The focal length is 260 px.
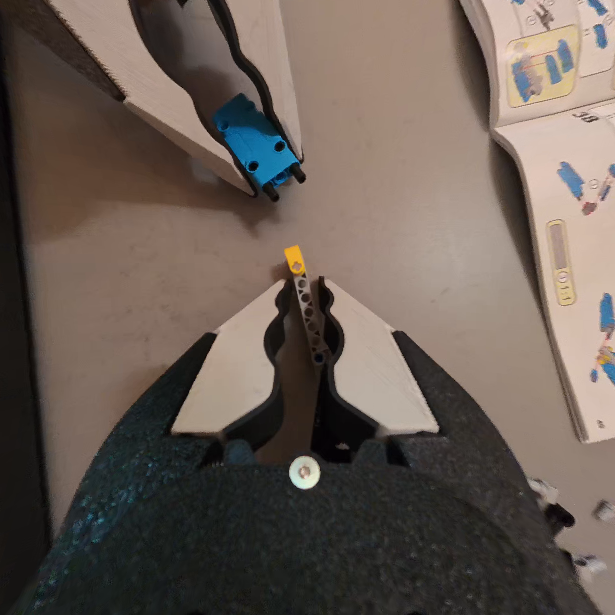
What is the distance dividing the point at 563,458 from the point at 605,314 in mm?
83

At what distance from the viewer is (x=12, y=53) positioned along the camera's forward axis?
173 mm

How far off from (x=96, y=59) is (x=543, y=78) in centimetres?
21.8

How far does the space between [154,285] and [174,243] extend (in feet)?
0.10

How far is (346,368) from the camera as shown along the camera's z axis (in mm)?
80

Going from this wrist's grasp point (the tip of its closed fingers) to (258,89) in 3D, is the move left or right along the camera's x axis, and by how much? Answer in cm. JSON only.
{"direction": "left", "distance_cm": 2.2}

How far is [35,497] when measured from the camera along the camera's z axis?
149 mm

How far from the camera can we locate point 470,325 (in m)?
0.15

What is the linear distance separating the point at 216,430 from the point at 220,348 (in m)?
0.03

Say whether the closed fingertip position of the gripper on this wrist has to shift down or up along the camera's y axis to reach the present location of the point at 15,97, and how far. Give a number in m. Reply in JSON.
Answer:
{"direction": "up", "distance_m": 0.124}

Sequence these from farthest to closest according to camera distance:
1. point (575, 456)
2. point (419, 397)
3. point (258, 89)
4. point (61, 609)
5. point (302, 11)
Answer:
point (302, 11) → point (575, 456) → point (258, 89) → point (419, 397) → point (61, 609)

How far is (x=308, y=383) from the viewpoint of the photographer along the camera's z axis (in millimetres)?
154

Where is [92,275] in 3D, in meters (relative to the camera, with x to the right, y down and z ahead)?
(-0.136, -0.020, 0.164)

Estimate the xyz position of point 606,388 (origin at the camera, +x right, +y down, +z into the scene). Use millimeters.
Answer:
(164, 44, 141)

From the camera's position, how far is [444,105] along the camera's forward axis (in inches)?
6.19

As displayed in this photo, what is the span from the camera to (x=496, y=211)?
0.501 feet

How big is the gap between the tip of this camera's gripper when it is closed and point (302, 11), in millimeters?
174

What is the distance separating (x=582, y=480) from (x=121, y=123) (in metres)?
0.35

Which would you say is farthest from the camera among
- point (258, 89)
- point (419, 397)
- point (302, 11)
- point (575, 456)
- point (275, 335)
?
point (302, 11)

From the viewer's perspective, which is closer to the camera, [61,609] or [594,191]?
[61,609]

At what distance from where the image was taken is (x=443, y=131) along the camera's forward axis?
156 mm

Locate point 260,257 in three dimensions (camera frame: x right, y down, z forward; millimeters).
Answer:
(-29, -31, 159)

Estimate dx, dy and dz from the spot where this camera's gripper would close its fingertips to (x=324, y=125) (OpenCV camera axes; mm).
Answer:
(11, -98, 9)

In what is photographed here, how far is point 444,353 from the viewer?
0.493 feet

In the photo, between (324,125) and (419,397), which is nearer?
(419,397)

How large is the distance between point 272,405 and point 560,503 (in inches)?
7.27

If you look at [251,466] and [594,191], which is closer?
[251,466]
